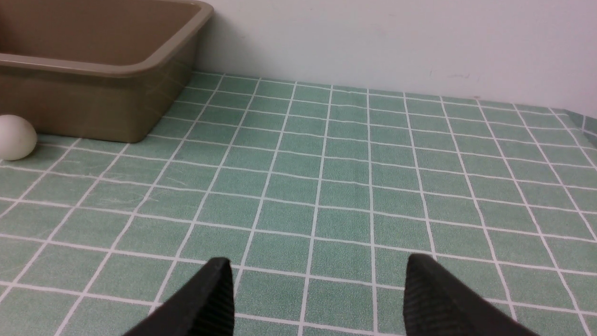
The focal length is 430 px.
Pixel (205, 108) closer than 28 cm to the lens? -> nope
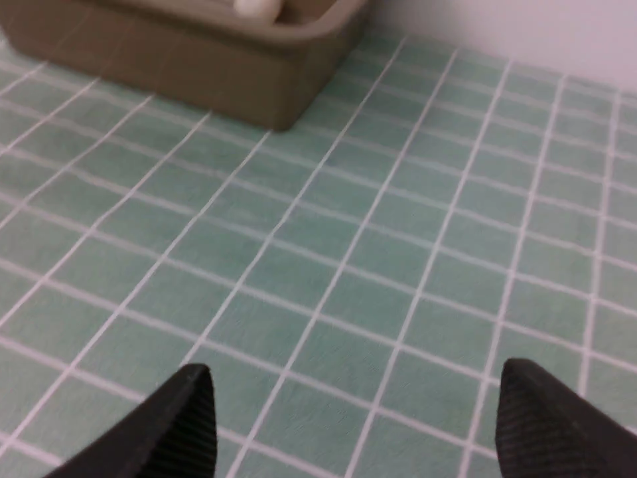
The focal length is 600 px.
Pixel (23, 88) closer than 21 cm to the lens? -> nope
